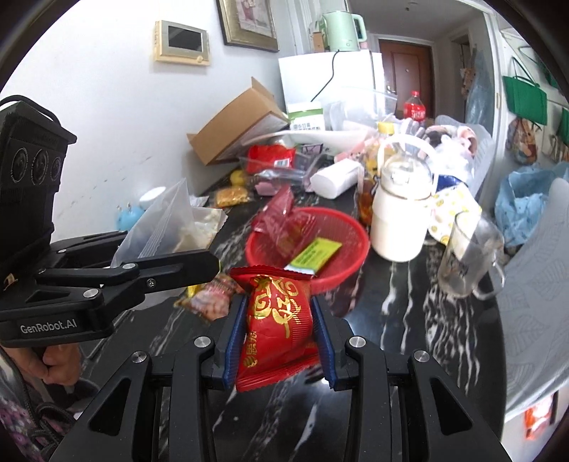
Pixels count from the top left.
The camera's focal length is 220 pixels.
Q1. i need the depth for point (113, 272)
Round it. Spell it out.
A1. Three inches

Q2. What distance separates the white jug near (400, 216) from the camera? Round it. Spell it out.
A2. Eleven inches

Q3. Need depth of the black marble worktop near (445, 348) from the camera. Round it. Spell it out.
A3. Eight inches

Q4. Say which is more distant from the camera: point (254, 132) or point (428, 273).
A4. Point (254, 132)

Q5. Which is closer to the camera if you compare point (358, 88) and point (209, 188)?
A5. Point (358, 88)

Q6. Measured from the camera, is point (301, 184) farther than point (298, 220)? Reply YES or NO.
A6. YES

Q7. how far away is point (428, 273) from the black marble worktop near (445, 348)
Round it. Spell it out.
A7. Five inches

